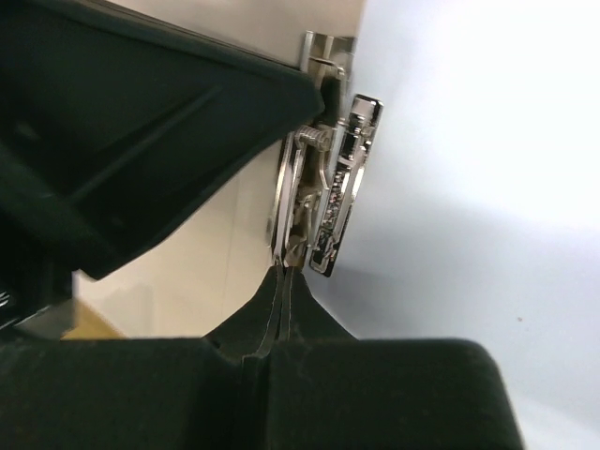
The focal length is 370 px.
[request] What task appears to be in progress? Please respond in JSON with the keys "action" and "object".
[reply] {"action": "grasping with a gripper", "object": "small silver metal item"}
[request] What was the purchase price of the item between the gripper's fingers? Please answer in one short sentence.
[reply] The price cannot be determined from the photo.
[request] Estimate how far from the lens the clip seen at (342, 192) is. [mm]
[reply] Close to 131 millimetres.
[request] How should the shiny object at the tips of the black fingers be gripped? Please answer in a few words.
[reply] Firmly, by its narrow edges
